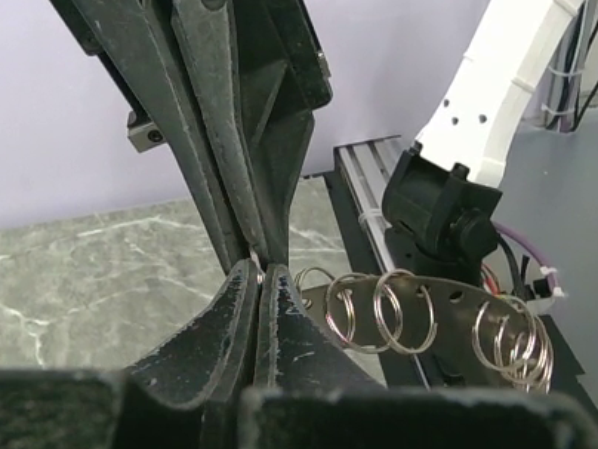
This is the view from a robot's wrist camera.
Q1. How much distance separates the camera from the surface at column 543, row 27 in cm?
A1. about 41.4 cm

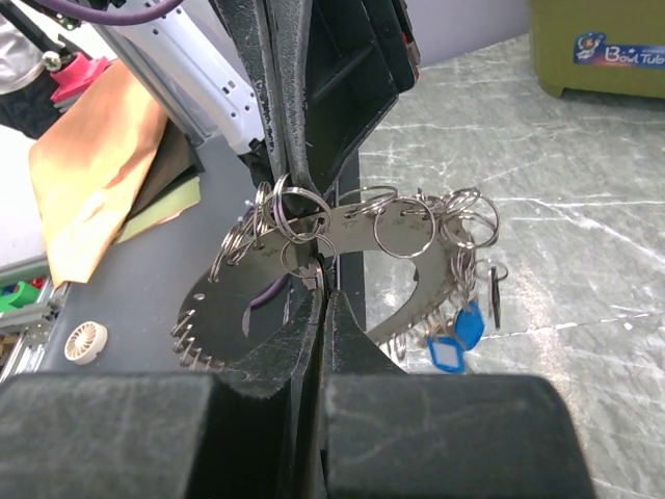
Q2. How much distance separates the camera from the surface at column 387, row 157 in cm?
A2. about 62.2 cm

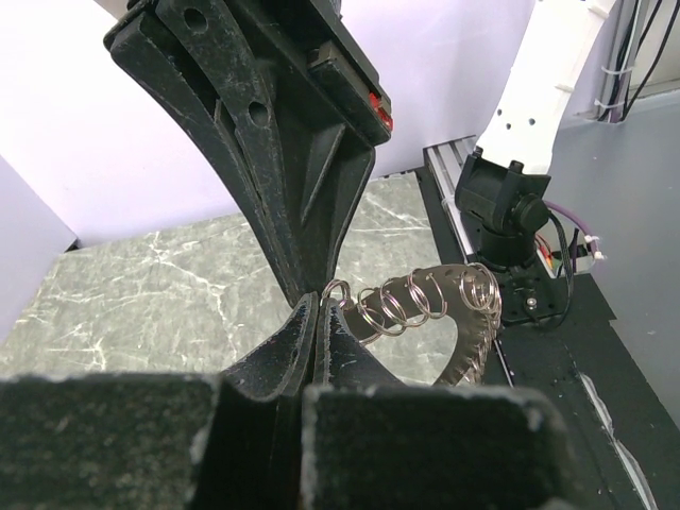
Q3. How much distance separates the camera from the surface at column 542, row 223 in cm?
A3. about 43.7 cm

